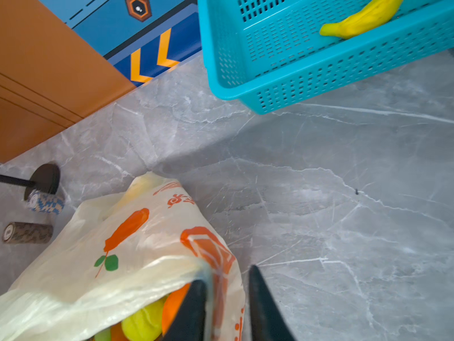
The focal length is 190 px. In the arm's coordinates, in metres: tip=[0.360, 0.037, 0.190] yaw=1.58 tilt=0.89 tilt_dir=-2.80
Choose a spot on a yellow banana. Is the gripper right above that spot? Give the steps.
Yellow banana: pixel (357, 24)
Spot straight below the gripper: (278, 254)
Error right in the picture ≈ 0.144 m
Error up in the picture ≈ 0.286 m
Picture right, in the arm's axes = (cos(yaw), sin(yaw)) = (cos(1.58), sin(1.58)) = (-0.009, 1.000)
Picture up, in the arm's axes = (-sin(yaw), cos(yaw)) = (-1.000, -0.009)
Move = error right * picture right + error up * picture up = 0.144 * (-0.009, 1.000) + 0.286 * (-1.000, -0.009) = (-0.287, 0.141) m
New position = tip + move = (0.360, 0.037) + (-0.287, 0.141) = (0.073, 0.178) m
Distance to move = sqrt((-0.287)^2 + 0.141^2) = 0.320 m
Lined up (within 0.02 m)? 0.320 >= 0.02, so no
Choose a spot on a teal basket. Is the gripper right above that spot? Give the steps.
Teal basket: pixel (271, 63)
Spot straight below the gripper: (278, 254)
Error right in the picture ≈ 0.019 m, ignoring height (the point only appears left of the landing spot because of the viewpoint)
Error up in the picture ≈ 0.290 m
Picture right, in the arm's axes = (cos(yaw), sin(yaw)) = (cos(1.58), sin(1.58)) = (-0.009, 1.000)
Picture up, in the arm's axes = (-sin(yaw), cos(yaw)) = (-1.000, -0.009)
Move = error right * picture right + error up * picture up = 0.019 * (-0.009, 1.000) + 0.290 * (-1.000, -0.009) = (-0.290, 0.016) m
New position = tip + move = (0.360, 0.037) + (-0.290, 0.016) = (0.070, 0.053) m
Distance to move = sqrt((-0.290)^2 + 0.016^2) = 0.290 m
Lined up (within 0.02 m)? 0.290 >= 0.02, so no
